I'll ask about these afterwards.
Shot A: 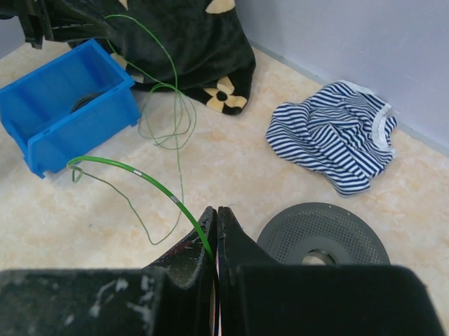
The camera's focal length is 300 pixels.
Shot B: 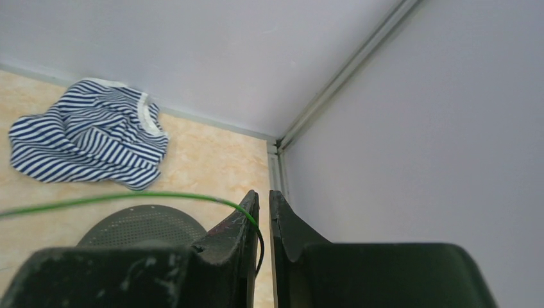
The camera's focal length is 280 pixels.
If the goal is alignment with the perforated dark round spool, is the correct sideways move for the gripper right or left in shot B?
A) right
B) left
B
